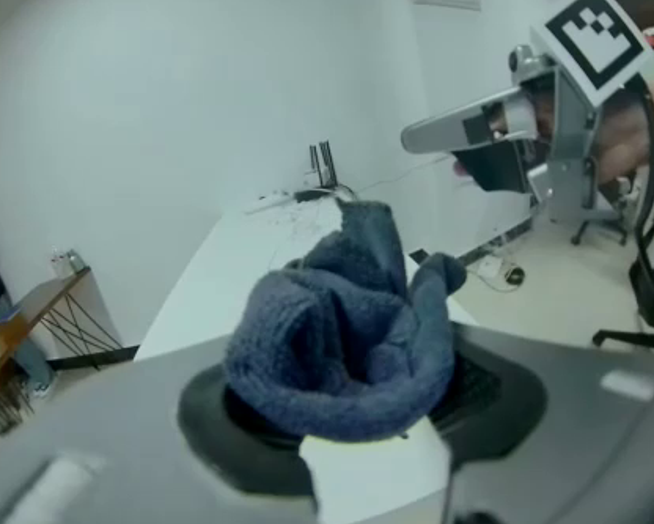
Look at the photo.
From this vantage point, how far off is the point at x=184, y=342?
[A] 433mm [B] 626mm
A
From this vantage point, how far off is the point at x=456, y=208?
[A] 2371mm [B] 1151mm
B
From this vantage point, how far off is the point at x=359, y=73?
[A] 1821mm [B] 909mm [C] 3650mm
B
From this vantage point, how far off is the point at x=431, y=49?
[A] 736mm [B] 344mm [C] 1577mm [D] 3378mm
A
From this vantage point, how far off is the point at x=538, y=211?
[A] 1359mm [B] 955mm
A
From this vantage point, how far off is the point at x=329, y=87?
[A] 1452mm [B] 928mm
B
